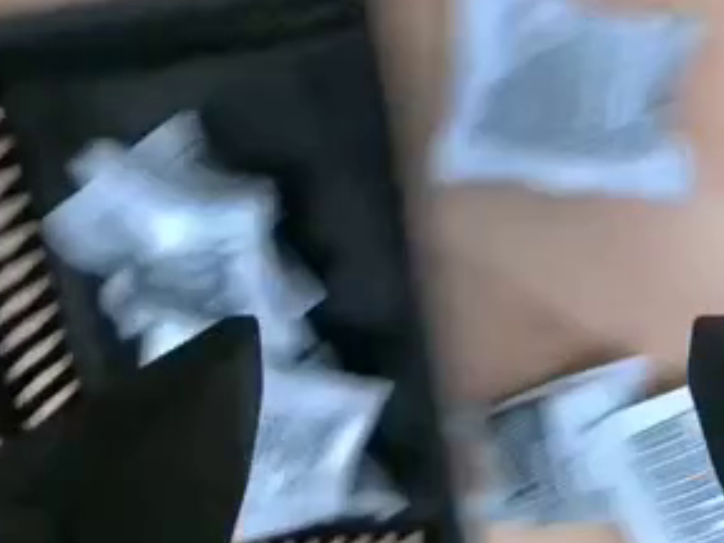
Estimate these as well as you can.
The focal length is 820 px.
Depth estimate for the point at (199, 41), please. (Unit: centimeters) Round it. 17 cm.
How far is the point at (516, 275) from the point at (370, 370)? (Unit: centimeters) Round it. They're about 4 cm apart.
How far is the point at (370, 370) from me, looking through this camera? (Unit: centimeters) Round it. Around 20 cm.
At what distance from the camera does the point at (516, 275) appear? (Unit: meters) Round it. About 0.19 m from the camera.
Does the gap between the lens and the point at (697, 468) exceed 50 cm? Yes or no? no
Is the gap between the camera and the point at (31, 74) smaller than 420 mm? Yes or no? yes
